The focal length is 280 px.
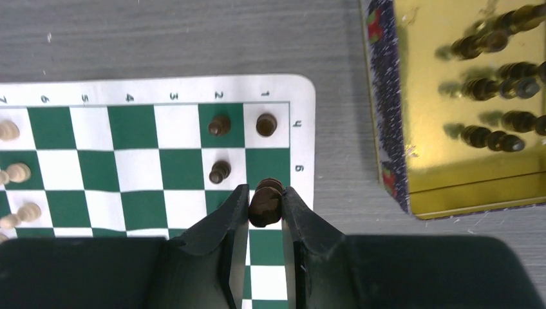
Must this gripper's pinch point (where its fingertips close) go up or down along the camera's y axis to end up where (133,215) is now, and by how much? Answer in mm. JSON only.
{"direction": "down", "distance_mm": 34}

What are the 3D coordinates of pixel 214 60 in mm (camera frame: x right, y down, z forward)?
(-43, -77, 219)

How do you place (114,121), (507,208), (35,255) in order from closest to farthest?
(35,255)
(507,208)
(114,121)

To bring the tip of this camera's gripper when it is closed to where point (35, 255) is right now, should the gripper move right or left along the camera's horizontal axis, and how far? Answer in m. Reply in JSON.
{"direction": "left", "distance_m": 0.025}

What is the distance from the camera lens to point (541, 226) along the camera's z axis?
24.0 cm

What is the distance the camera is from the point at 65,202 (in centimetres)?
25.1

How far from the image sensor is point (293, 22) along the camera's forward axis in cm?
21.1

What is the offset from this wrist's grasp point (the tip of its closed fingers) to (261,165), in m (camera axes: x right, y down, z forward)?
(-0.004, -0.012, 0.086)

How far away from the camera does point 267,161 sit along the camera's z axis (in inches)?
9.25

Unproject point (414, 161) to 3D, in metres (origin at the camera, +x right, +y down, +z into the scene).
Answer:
(0.119, 0.003, 0.228)

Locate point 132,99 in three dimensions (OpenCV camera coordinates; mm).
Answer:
(-113, -48, 227)

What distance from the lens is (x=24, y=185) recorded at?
248 mm

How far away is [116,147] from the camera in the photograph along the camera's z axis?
0.776 ft

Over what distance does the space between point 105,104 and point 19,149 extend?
0.302 ft

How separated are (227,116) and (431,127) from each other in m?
0.164

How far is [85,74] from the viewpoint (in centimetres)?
22.5

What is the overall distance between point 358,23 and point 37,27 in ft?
0.824

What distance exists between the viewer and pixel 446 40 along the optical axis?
0.206 m

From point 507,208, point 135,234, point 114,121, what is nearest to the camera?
point 507,208

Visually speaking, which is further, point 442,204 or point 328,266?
point 442,204

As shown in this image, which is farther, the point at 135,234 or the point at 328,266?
the point at 135,234

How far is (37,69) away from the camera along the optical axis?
22.6cm

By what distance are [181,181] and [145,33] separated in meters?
0.122

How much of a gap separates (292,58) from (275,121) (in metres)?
0.051

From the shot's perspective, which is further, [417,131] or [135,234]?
[135,234]

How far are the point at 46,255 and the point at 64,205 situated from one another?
0.274m

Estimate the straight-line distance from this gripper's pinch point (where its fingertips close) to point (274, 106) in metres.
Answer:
0.096
